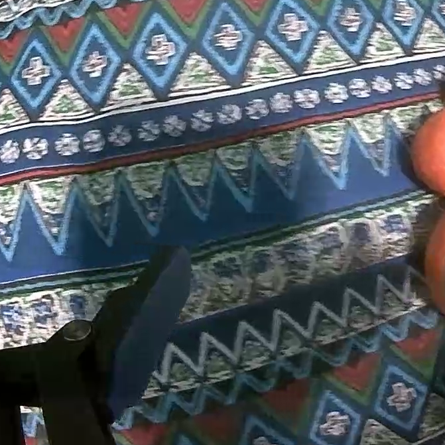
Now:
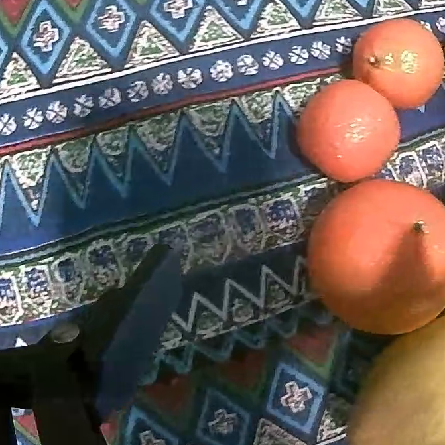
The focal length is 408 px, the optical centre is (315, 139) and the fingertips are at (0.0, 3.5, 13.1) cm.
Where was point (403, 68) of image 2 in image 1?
out of view
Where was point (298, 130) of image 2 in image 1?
[411, 151]
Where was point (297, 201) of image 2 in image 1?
[407, 215]
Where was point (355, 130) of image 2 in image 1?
out of view
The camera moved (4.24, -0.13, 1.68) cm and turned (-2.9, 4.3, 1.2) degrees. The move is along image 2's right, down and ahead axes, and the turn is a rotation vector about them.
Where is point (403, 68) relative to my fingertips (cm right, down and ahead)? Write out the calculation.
Match in image 1: out of view, so can't triangulate
Depth by eye ≈ 18.8 cm
Right of the camera ≈ 4.2 cm
Down from the camera ≈ -3.4 cm
Offset = (right, down, depth) - fingertips = (4.2, -3.4, 18.8) - (0.0, 3.5, 13.1) = (4.2, -6.9, 5.7) cm
Between the fingers? no
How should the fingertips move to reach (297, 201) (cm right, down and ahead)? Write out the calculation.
Match in image 1: (407, 215)
Lens distortion: small
Without the rotation = (407, 215) rotated by (2.9, -4.3, -1.2) degrees = (376, 191)
Disparity in x = 376 - 297 = 79 px
Pixels from centre = 376 - 315 = 61 px
Depth = (focal length · move right - pixels from centre · move ahead) / disparity = (408 · 4.24 - 61 · 1.68) / 79 = (1729.92 - 102.48) / 79 = 1627.44 / 79 = 20.6 cm
Right of the camera = (x - centre x) · depth / focal length = (297 - 315) · 20.6 / 408 = -0.9 cm
Down from the camera = (y - centre y) · depth / focal length = (201 - 139) · 20.6 / 408 = 3.1 cm
Offset = (right, down, depth) - fingertips = (-0.9, 3.1, 20.6) - (0.0, 3.5, 13.1) = (-0.9, -0.4, 7.5) cm
Between the fingers? no
